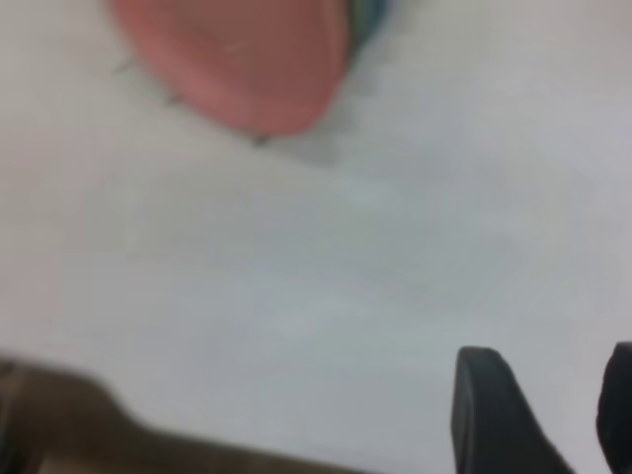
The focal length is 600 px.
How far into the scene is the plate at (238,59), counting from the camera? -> 17.8 inches
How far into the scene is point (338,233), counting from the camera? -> 18.0 inches
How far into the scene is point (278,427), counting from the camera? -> 15.6 inches
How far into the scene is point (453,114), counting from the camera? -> 20.0 inches
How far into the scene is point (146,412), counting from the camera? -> 15.6 inches
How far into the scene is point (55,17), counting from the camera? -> 21.0 inches
